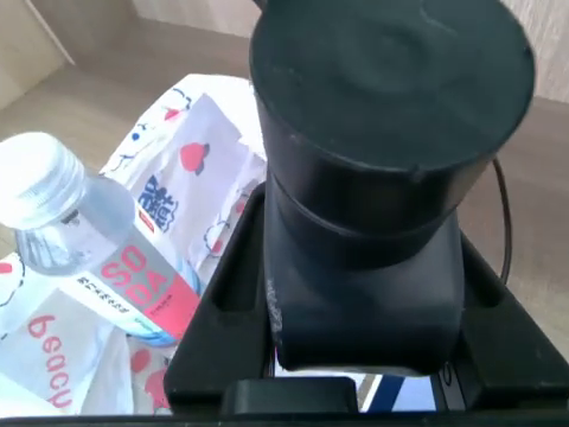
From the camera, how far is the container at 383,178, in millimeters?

47

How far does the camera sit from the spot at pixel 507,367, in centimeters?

7.2

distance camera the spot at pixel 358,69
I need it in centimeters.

5.0

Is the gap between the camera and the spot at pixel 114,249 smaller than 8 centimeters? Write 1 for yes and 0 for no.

0

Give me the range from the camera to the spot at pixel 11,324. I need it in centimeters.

26.4

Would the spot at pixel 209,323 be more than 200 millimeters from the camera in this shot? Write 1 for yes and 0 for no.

0

